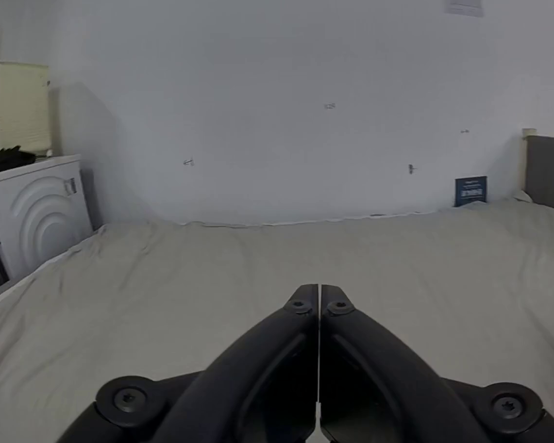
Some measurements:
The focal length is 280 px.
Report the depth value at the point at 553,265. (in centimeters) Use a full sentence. The depth of the point at 553,265 is 46.9 cm.
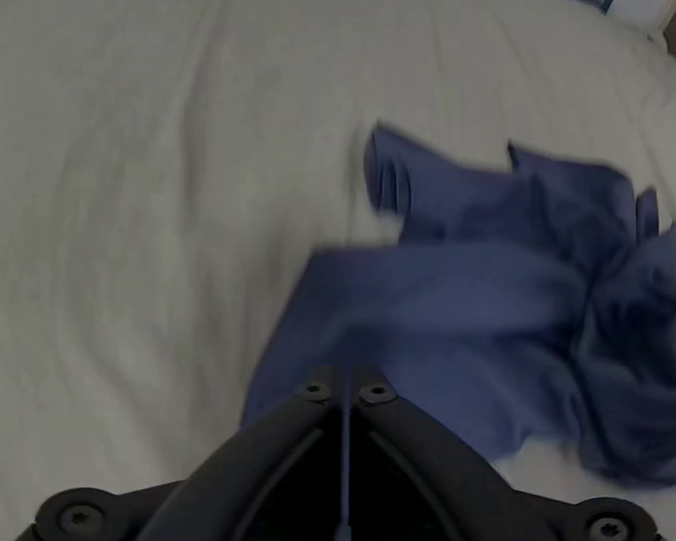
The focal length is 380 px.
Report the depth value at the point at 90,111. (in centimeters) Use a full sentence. The depth of the point at 90,111 is 23.7 cm.
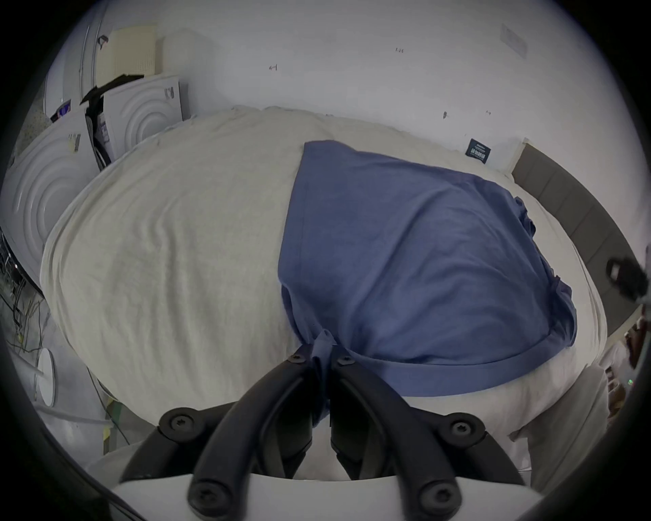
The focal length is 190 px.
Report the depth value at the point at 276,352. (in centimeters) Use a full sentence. The depth of the point at 276,352 is 13.5 cm.
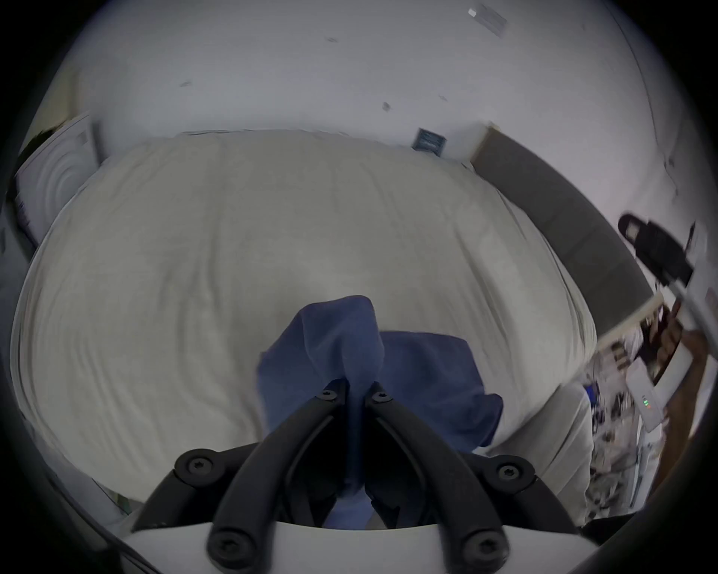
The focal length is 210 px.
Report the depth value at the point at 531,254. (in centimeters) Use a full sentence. The depth of the point at 531,254 is 55.8 cm.
